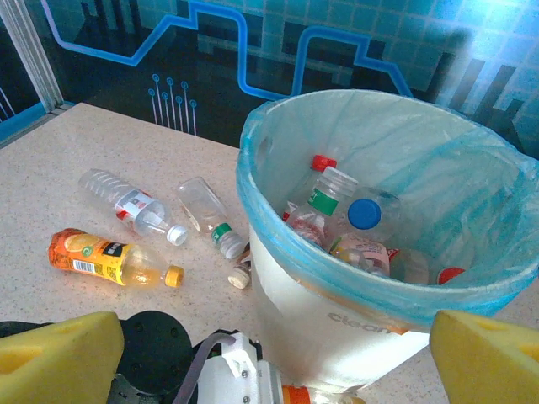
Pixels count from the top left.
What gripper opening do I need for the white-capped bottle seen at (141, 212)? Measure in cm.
6.2 cm
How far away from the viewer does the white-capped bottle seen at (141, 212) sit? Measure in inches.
21.2 in
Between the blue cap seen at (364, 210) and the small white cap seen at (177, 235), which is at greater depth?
the small white cap
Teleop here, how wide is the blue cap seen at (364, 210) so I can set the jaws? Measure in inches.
1.2 in
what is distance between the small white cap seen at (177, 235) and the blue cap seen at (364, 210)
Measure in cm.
32.7 cm
